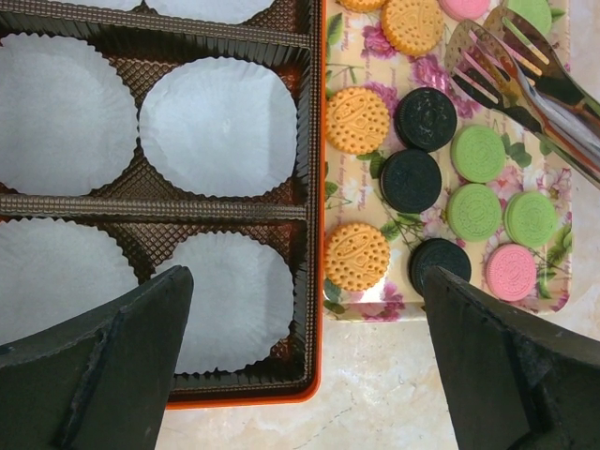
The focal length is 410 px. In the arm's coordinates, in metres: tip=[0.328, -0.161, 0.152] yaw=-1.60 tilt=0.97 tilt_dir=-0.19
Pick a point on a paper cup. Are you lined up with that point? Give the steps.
Paper cup: at (54, 108)
Spot straight below the gripper: (261, 269)
Error right in the image: about -0.131 m
Error up in the image: about 0.099 m
Image right, in the arm's axes = (cos(yaw), sin(yaw)) = (cos(-1.60), sin(-1.60)) = (-0.029, -1.000)
Image up, in the arm's axes = (-sin(yaw), cos(yaw)) = (1.000, -0.029)
Move = error right * image right + error up * image up = -0.131 * (-0.029, -1.000) + 0.099 * (1.000, -0.029) = (0.103, 0.128) m
Goal = tip + move = (0.328, -0.161) + (0.103, 0.128) = (0.431, -0.033) m
Length of the move = sqrt(0.103^2 + 0.128^2) = 0.164 m
Lined up (within 0.02 m)? 0.164 >= 0.02, so no
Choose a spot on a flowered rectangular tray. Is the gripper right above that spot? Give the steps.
Flowered rectangular tray: at (367, 65)
Spot straight below the gripper: (261, 269)
Error right in the image: about 0.075 m
Error up in the image: about 0.150 m
Image right, in the arm's axes = (cos(yaw), sin(yaw)) = (cos(-1.60), sin(-1.60)) = (-0.029, -1.000)
Image up, in the arm's axes = (-sin(yaw), cos(yaw)) = (1.000, -0.029)
Move = error right * image right + error up * image up = 0.075 * (-0.029, -1.000) + 0.150 * (1.000, -0.029) = (0.148, -0.079) m
Goal = tip + move = (0.328, -0.161) + (0.148, -0.079) = (0.476, -0.240) m
Length of the move = sqrt(0.148^2 + (-0.079)^2) = 0.168 m
Lined up (within 0.02 m)? 0.168 >= 0.02, so no
